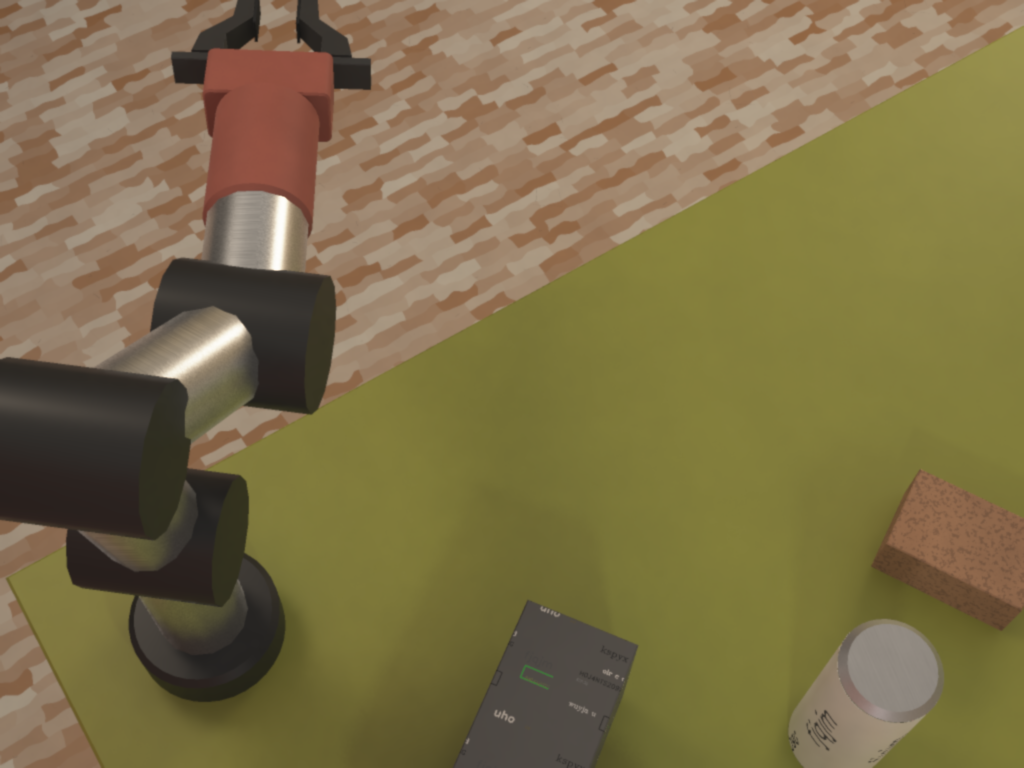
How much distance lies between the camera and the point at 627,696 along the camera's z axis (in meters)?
0.803

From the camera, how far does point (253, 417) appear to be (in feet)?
5.537

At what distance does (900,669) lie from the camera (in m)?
0.675

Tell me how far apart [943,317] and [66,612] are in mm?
607

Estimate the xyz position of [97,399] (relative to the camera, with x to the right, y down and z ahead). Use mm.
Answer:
(-162, 6, 531)

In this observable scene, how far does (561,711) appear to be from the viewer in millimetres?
701

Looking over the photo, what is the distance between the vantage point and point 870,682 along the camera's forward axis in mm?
672

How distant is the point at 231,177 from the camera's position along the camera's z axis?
26.35 inches

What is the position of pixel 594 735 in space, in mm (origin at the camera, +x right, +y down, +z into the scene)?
(42, 180, 695)

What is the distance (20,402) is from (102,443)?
0.124 feet

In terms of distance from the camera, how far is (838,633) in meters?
0.824

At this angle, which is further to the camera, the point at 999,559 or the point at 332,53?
the point at 999,559

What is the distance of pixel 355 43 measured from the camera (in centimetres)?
199.5

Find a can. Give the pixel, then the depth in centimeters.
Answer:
(866, 697), 66.8 centimeters

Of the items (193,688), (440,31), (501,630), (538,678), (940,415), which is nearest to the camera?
(538,678)

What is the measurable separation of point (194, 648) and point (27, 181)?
4.171ft

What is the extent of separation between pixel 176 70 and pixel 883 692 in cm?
49.5

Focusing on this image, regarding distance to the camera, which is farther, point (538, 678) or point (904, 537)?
point (904, 537)
